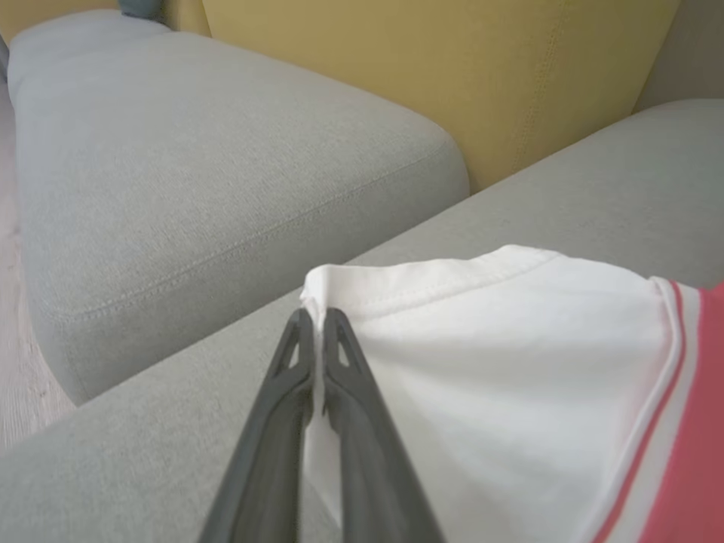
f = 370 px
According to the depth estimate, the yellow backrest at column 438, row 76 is 547 mm from the camera.
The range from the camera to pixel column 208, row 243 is 349 mm.
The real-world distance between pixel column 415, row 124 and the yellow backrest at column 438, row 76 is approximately 93 mm.
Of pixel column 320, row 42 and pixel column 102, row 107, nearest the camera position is pixel column 102, row 107.
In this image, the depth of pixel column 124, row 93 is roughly 608 mm.
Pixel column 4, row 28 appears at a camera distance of 1607 mm.
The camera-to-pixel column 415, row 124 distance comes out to 515 mm.
